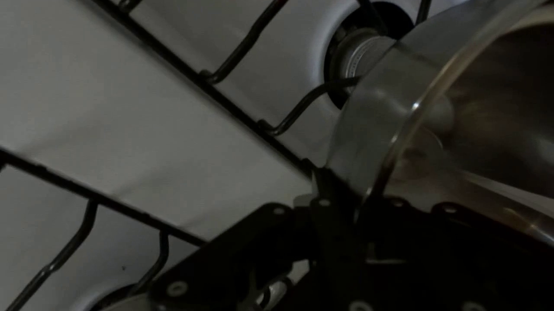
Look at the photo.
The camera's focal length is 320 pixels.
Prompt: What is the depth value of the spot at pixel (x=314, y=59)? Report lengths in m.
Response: About 0.251 m from the camera.

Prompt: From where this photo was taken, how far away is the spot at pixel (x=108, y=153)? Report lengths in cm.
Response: Roughly 21.1 cm.

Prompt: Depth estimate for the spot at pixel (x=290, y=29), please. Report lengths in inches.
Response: The spot at pixel (x=290, y=29) sits about 9.2 in away.

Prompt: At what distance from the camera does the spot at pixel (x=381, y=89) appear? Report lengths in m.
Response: 0.131 m or so.

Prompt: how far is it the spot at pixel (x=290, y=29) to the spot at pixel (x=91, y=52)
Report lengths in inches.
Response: They're about 5.1 in apart.

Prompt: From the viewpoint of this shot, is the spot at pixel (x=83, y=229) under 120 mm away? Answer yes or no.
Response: No

